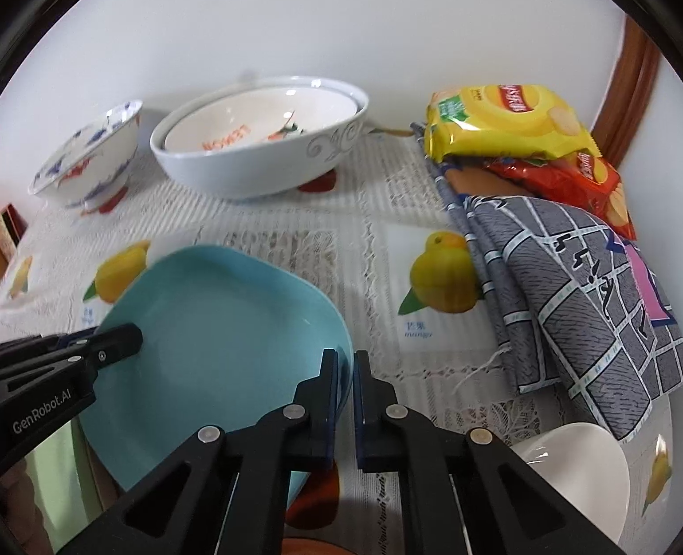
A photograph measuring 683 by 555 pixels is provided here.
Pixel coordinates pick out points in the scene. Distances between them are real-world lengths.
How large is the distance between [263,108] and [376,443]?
1.063 feet

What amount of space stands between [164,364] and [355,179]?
0.21 metres

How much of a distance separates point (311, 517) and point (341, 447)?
1.66 inches

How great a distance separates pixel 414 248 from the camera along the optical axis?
18.3 centimetres

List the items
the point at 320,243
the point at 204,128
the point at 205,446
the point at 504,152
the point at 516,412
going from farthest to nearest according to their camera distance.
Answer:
the point at 204,128
the point at 504,152
the point at 320,243
the point at 516,412
the point at 205,446

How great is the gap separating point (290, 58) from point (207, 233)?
0.24 metres

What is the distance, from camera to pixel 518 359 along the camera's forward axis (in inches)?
4.96

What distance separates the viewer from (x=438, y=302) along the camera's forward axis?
168 mm

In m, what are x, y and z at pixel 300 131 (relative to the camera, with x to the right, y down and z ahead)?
(-0.044, -0.160, 0.265)

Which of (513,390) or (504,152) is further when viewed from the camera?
(504,152)

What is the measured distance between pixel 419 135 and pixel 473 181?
4.08 inches

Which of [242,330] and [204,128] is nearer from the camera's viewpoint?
[242,330]

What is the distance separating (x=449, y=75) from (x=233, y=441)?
403 mm

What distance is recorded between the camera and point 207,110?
0.762 feet

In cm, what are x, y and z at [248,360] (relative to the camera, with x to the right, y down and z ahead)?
(-5.3, 4.7, 14.4)

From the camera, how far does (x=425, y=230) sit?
197 millimetres

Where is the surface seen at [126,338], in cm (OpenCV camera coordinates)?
(-12.6, 3.4, 12.0)

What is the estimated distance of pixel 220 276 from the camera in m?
0.16

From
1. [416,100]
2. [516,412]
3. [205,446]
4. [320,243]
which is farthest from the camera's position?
[416,100]

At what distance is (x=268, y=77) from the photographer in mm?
262

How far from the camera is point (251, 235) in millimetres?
189

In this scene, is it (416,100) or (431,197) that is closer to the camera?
(431,197)

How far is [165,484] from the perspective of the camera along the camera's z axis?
44 millimetres
